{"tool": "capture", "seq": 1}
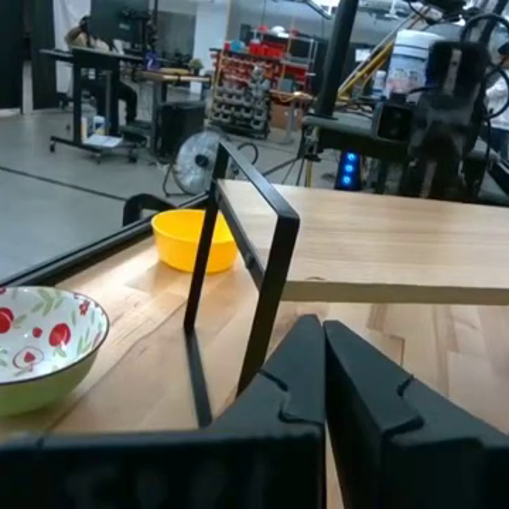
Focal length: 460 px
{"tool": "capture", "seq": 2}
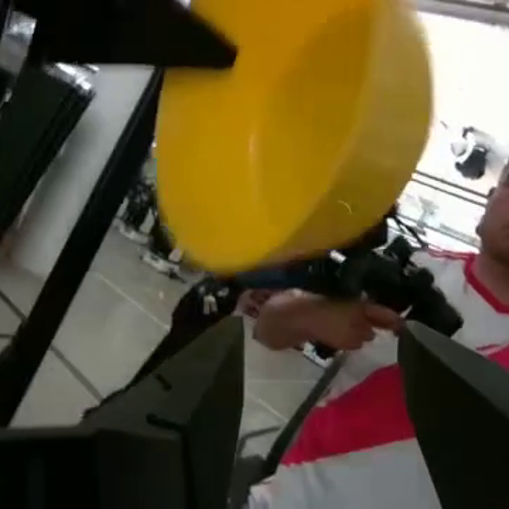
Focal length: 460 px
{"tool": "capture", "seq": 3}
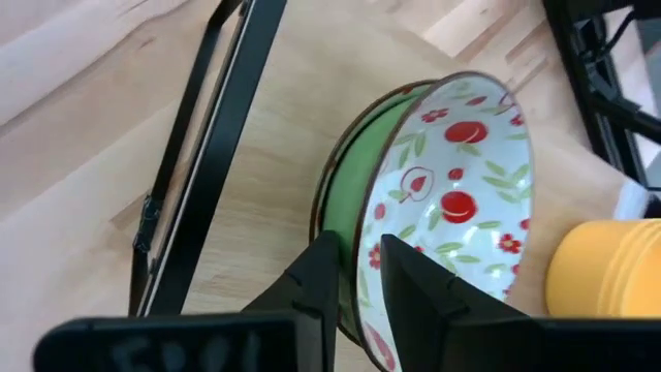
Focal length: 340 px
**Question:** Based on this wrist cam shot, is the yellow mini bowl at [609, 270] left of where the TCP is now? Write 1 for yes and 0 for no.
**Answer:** 0

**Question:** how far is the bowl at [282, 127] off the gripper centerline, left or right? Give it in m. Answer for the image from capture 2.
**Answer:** The lateral shift required before the jaws line up with the bowl at [282, 127] is 0.012 meters to the left.

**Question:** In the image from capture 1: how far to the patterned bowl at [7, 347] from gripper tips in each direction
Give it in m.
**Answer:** To touch the patterned bowl at [7, 347], the robot must shift its gripper 0.210 meters to the left, 0.115 meters down and 0.188 meters forward.

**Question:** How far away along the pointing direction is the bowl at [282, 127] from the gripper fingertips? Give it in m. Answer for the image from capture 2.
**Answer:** The remaining forward travel before the fingers are even with the bowl at [282, 127] is 0.116 meters.

